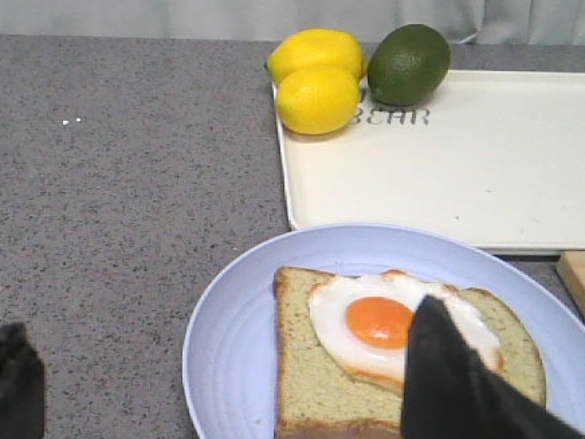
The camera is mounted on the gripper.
A straight line from the tray @ (515, 161) to the bread @ (328, 410) would be 32.5 centimeters long.
For the lemon @ (315, 97), the width is 7.0 centimeters.
The estimated depth of the tray @ (515, 161) from the camera is 55.1 centimeters.
